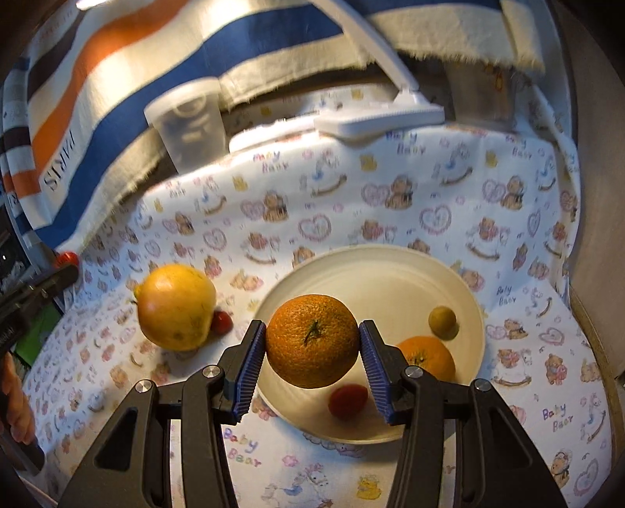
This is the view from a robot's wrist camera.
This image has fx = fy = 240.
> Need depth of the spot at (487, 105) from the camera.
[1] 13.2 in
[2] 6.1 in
2
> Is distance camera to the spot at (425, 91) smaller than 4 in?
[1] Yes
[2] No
2
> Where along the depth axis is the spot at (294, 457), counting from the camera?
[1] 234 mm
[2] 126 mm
2
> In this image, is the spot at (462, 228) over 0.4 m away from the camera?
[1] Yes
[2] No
2
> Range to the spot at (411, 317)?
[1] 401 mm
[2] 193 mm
2
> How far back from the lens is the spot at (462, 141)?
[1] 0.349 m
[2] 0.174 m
2
